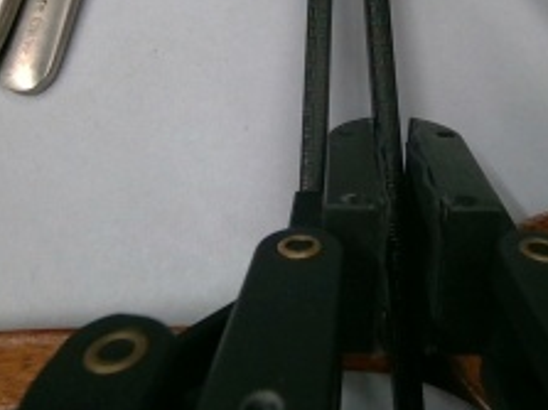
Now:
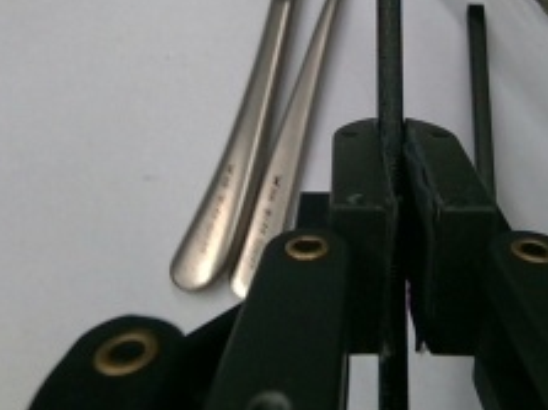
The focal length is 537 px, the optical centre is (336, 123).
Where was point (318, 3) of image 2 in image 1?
out of view
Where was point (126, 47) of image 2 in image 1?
out of view
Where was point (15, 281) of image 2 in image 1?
out of view
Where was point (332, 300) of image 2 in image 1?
on the gripper
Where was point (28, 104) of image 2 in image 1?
out of view
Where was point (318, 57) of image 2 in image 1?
out of view
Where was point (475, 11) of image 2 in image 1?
out of view
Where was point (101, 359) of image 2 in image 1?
on the gripper
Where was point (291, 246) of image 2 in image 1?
on the gripper
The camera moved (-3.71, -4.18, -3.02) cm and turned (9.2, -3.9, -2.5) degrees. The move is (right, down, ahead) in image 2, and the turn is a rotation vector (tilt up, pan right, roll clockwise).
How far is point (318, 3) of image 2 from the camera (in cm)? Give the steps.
Match in image 1: out of view, so can't triangulate
Estimated depth ≈ 20.3 cm
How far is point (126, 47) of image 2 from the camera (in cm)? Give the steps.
Match in image 1: out of view, so can't triangulate
Estimated depth ≈ 20.1 cm
